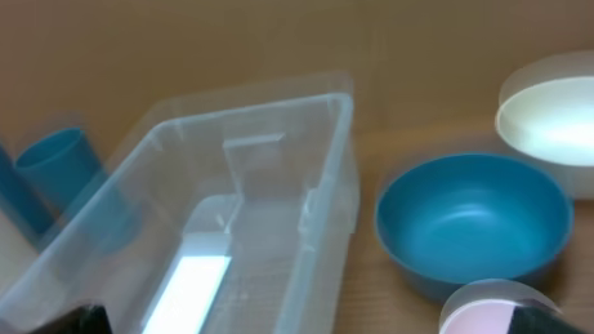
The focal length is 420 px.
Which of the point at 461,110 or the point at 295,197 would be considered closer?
the point at 295,197

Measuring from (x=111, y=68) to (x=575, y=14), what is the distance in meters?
0.68

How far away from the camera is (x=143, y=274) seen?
491mm

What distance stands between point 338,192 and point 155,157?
0.28m

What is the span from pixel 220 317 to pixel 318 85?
36.4 cm

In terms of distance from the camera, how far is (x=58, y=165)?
20.16 inches

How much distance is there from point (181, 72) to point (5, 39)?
32.7 centimetres

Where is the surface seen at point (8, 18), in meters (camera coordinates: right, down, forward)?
(-0.479, -0.246, 0.699)

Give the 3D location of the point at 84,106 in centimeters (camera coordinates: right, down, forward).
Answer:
(-39.7, -11.3, 78.6)

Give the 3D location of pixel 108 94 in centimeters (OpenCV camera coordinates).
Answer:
(-33.7, -12.9, 75.4)

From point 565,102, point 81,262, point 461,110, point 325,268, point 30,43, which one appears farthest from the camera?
point 30,43

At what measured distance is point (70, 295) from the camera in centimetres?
40.5

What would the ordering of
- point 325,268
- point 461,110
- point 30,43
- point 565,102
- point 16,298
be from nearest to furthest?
point 325,268 → point 16,298 → point 565,102 → point 461,110 → point 30,43

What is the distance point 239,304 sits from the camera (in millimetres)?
440

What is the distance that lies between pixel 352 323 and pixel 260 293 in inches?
4.25

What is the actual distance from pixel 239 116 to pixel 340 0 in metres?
0.20

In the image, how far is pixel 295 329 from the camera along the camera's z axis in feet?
0.82

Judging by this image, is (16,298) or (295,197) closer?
(16,298)

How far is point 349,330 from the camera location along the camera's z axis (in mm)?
378

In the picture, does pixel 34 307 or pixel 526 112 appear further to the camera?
pixel 526 112

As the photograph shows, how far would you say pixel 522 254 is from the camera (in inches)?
14.93

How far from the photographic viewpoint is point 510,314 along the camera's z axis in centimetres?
26.5

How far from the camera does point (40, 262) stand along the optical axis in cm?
38.7
